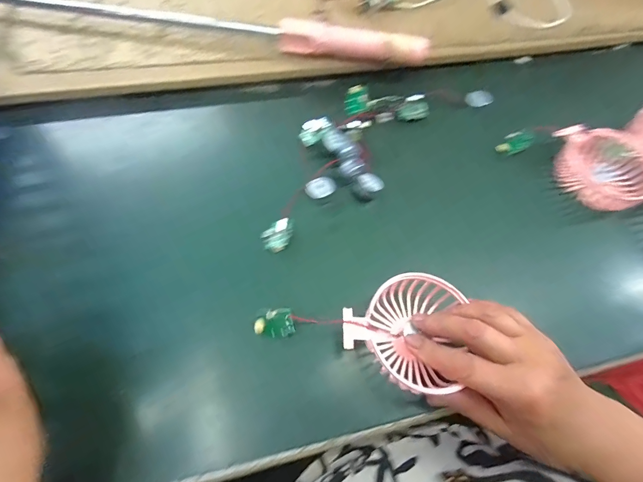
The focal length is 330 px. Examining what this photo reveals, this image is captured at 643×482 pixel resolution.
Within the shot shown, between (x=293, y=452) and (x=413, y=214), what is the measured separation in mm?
429

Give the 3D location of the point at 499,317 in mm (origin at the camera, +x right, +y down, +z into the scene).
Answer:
(129, 55, 240)

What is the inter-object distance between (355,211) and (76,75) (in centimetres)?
43.4

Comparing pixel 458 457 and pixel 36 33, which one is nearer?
pixel 458 457

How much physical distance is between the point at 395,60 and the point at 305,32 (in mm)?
108

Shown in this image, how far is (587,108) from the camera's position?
47.8 cm

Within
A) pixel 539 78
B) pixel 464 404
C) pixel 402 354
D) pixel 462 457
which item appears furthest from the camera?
pixel 539 78

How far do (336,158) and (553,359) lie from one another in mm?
256

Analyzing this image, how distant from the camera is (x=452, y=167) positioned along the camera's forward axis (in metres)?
0.502

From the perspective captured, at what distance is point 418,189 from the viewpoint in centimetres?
55.4

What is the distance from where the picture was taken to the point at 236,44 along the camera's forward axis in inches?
15.40

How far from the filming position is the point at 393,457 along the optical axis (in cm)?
32.2

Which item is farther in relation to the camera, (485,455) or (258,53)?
(258,53)

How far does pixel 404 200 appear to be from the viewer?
0.576 metres

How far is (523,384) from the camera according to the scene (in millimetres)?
211

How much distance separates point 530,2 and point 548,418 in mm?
511

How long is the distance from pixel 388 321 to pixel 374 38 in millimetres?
308

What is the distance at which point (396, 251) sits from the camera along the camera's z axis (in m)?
0.606

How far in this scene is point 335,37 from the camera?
376 mm

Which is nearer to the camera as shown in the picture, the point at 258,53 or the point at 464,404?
the point at 464,404

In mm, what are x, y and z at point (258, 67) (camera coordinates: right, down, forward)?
(-75, -207, 395)

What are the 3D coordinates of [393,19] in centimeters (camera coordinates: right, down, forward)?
(10.7, -32.9, 49.2)

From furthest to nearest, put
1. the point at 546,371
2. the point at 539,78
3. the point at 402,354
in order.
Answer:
the point at 539,78 → the point at 402,354 → the point at 546,371
